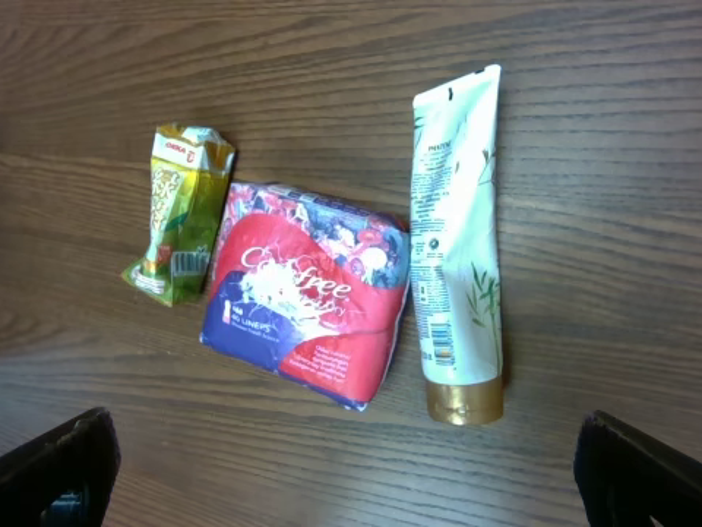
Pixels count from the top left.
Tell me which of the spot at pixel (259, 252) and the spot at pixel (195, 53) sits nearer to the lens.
spot at pixel (259, 252)

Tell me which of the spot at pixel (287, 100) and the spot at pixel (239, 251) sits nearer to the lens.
spot at pixel (239, 251)

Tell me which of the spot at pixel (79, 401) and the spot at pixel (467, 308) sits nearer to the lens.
spot at pixel (467, 308)

